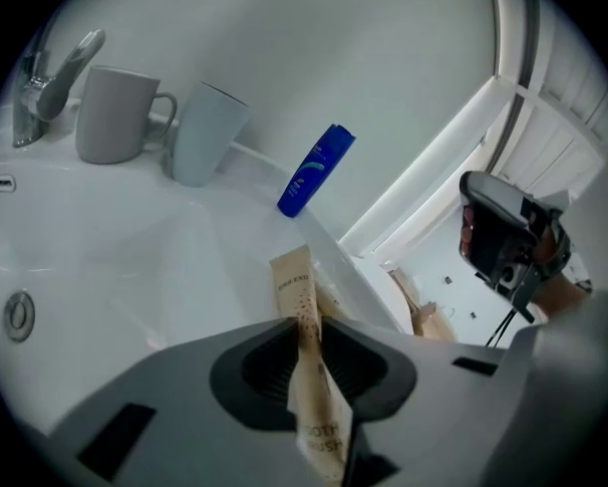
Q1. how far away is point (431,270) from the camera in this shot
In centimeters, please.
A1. 282.9 centimeters

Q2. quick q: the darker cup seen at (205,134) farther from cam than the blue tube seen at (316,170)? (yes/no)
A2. no

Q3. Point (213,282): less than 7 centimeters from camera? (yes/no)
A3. no

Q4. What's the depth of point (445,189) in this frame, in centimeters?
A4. 128.8 centimeters

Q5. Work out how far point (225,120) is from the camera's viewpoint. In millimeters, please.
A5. 127 millimeters

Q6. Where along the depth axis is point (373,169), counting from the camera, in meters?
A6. 0.677 meters

